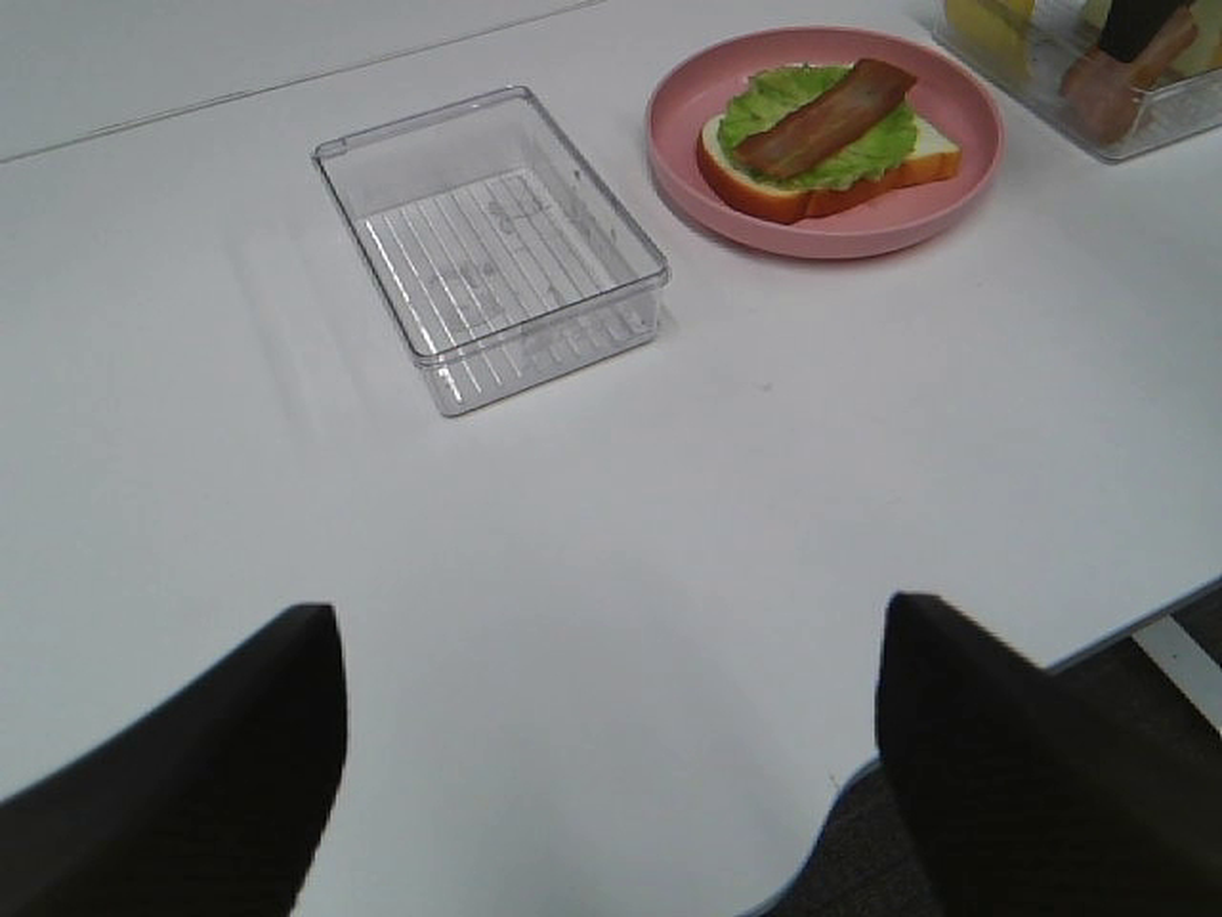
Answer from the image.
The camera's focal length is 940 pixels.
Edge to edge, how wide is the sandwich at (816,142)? 132 mm
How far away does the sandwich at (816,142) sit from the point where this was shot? 546 mm
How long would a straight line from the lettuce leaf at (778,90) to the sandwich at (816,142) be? 60 mm
